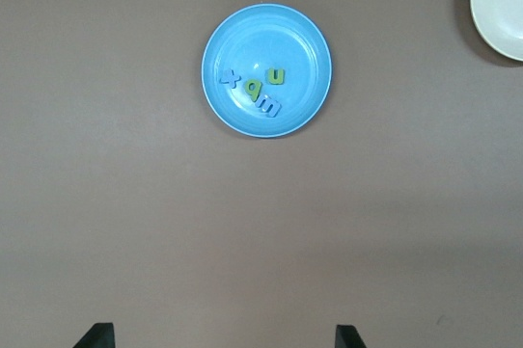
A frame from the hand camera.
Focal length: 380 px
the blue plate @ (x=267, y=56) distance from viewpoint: 585 mm.
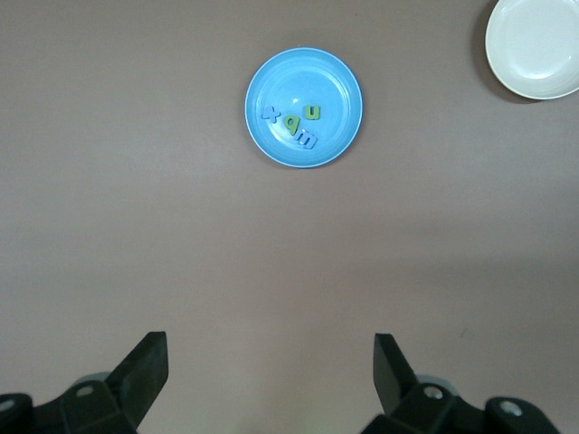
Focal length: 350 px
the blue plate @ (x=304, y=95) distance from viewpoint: 607 mm.
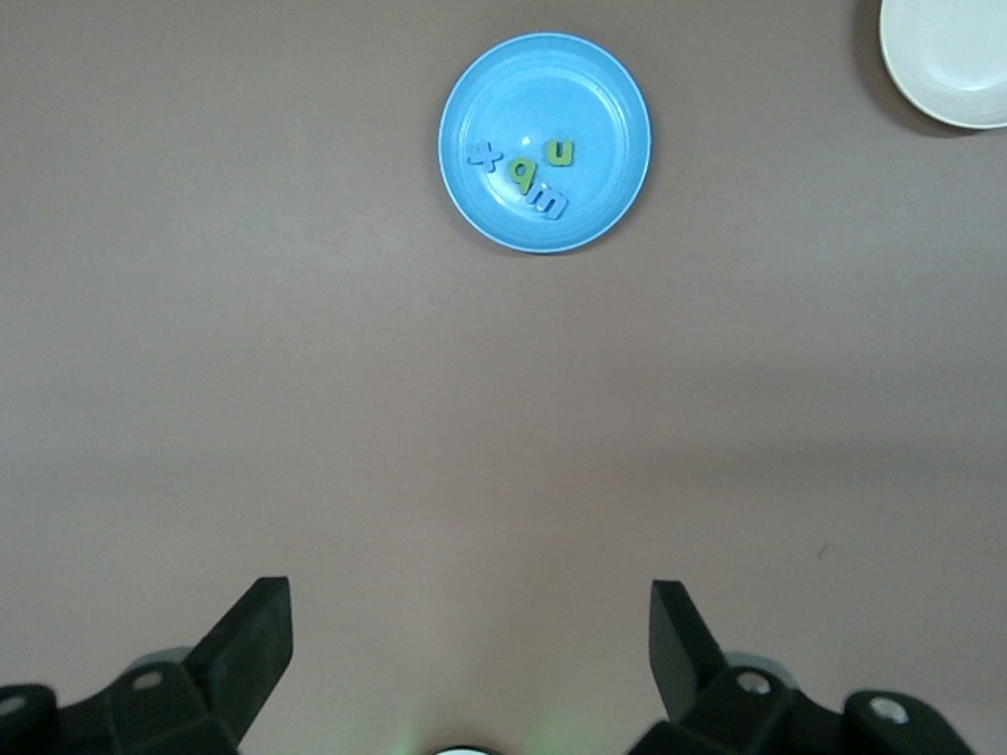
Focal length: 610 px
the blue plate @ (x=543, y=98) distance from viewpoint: 580 mm.
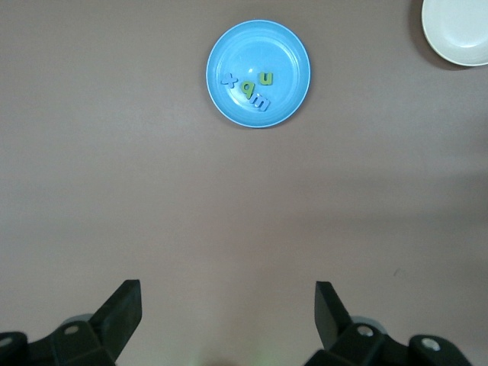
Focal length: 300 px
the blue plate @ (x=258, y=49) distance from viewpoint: 571 mm.
